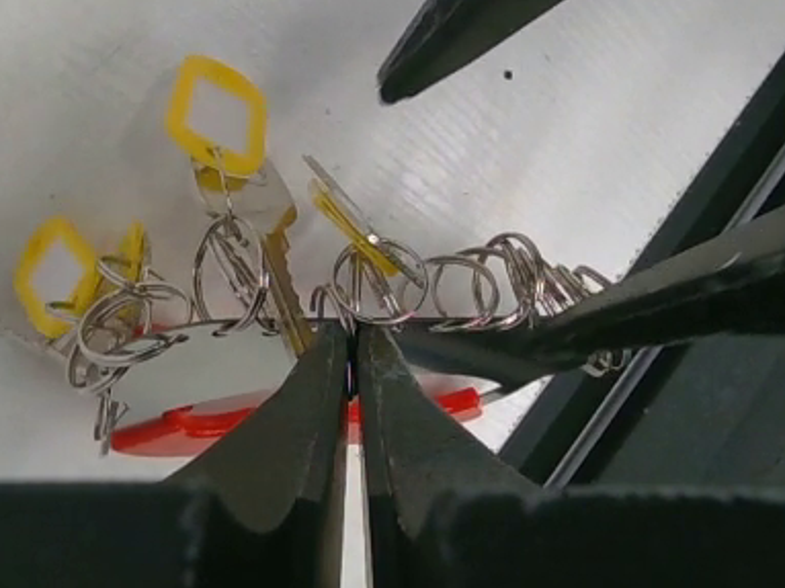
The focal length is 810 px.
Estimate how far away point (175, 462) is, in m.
0.231
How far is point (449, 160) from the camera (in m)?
0.248
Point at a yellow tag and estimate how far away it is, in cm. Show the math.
Pixel: (199, 72)
Endpoints: (170, 101), (265, 128)
Apparent span = √((265 - 170)² + (128 - 101)²) = 99 px
Physical span ≈ 2.7 cm
Distance = focal length × physical span / apparent span = 810 × 2.7 / 99 = 22.1 cm
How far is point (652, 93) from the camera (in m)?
0.270
